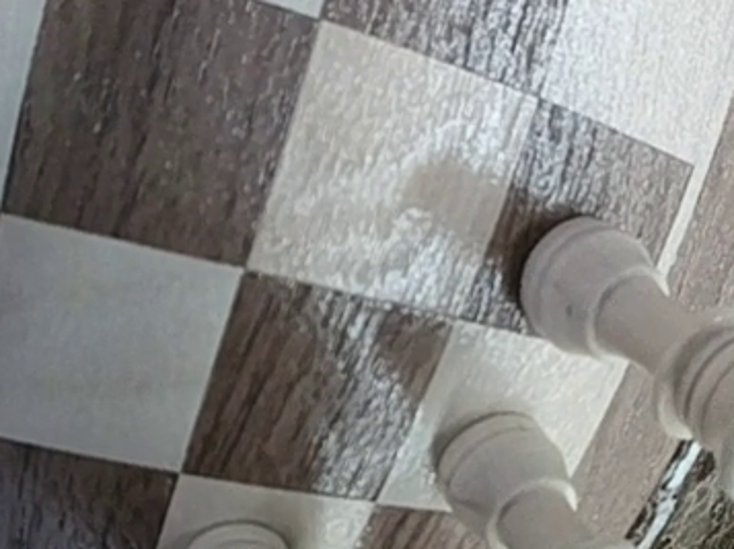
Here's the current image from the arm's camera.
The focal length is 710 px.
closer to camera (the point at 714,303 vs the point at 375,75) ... point at 375,75
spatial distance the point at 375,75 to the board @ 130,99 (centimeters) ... 2.8
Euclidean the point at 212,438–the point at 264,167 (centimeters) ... 3.7
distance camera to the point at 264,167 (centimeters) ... 8.0
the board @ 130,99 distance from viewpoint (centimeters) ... 7.2
